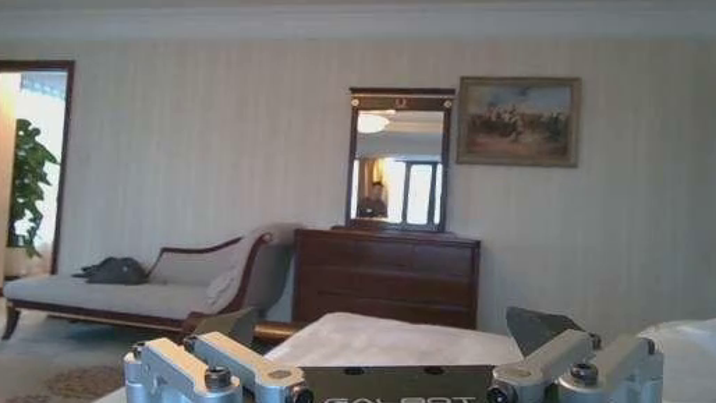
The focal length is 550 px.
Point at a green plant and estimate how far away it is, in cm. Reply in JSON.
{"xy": [31, 154], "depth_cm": 508.4}
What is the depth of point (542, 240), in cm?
353.9
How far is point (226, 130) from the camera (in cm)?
399.6
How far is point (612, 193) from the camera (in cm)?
346.7
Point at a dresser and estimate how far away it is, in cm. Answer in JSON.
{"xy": [414, 276], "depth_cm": 324.8}
